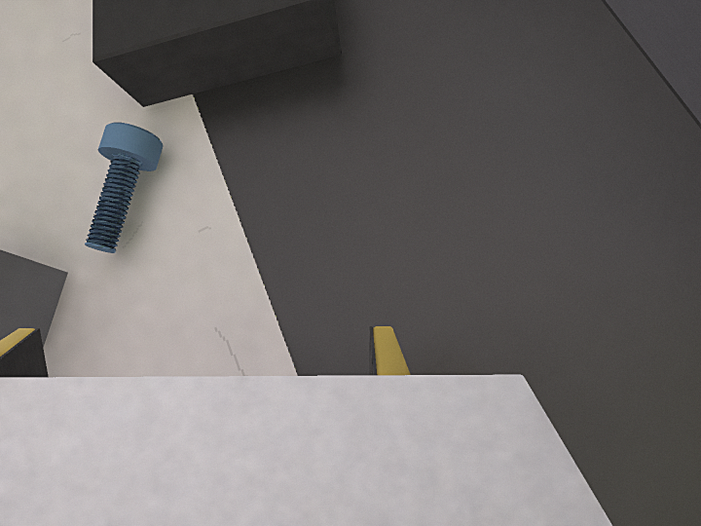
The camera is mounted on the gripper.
The segment joining the bolt near (x=116, y=194) and pixel (x=521, y=332) has a length of 133 mm.
Between pixel (x=50, y=206) and pixel (x=345, y=327), the one that comes first in depth is pixel (x=345, y=327).
Along the camera's viewing axis, the bolt near (x=116, y=194) is 186 mm out.
Of pixel (x=506, y=22) and pixel (x=521, y=332), nearest the camera position is pixel (x=521, y=332).
From the viewpoint of this photo, pixel (x=607, y=222) is 162 mm away.
